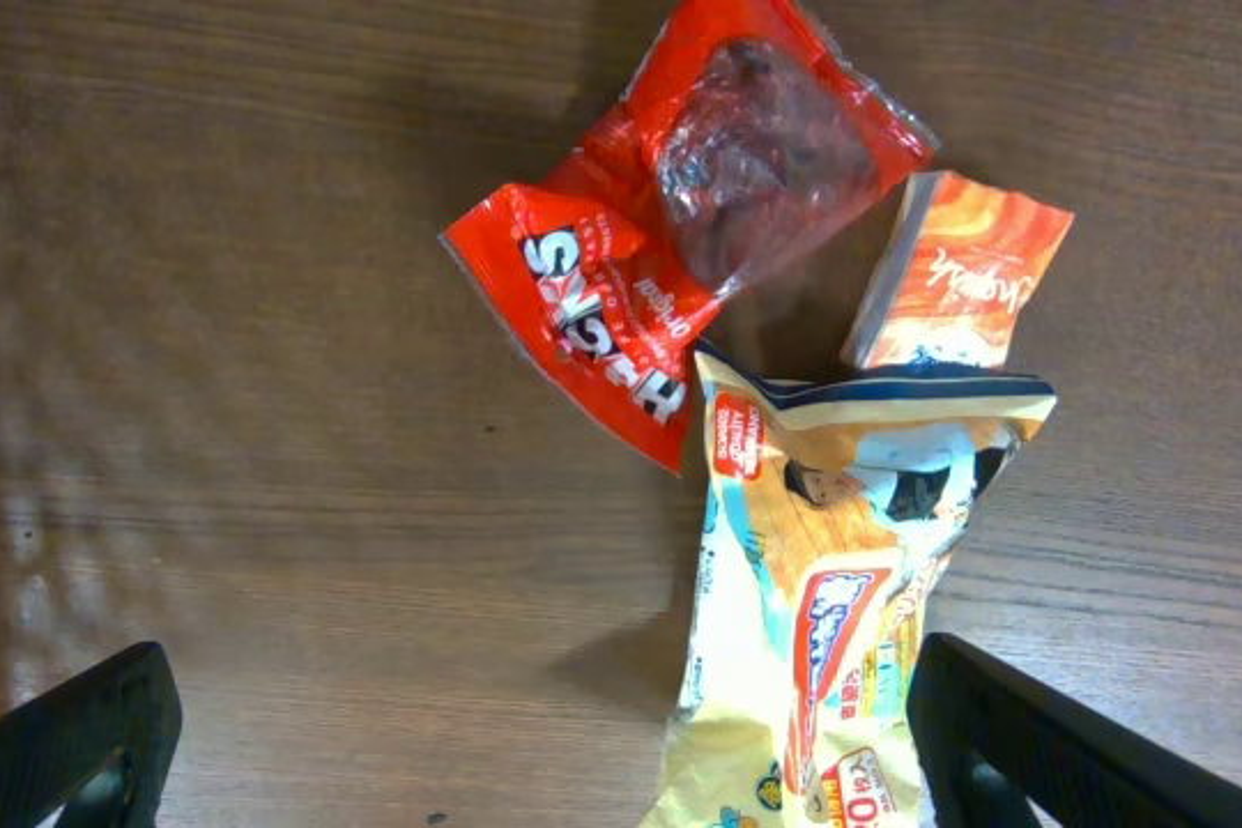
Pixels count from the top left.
Q1. Suppose another picture is butted against this photo's left edge. Is the yellow snack bag at pixel x=856, y=463 nearer that shared border than the opposite edge?
A1. no

Q2. If the orange packet at pixel x=974, y=240 drifted to the right in the image, would it gain clearance from the red snack packet at pixel x=748, y=148?
A2. yes

Q3. In a horizontally flipped copy of this photo, which side of the orange packet at pixel x=974, y=240 would the red snack packet at pixel x=748, y=148 be on: left or right?
A3. right

Q4. If one arm comes in from the left edge of the photo and another from the right, which arm is nearer to the yellow snack bag at pixel x=856, y=463, right or left?
A4. right

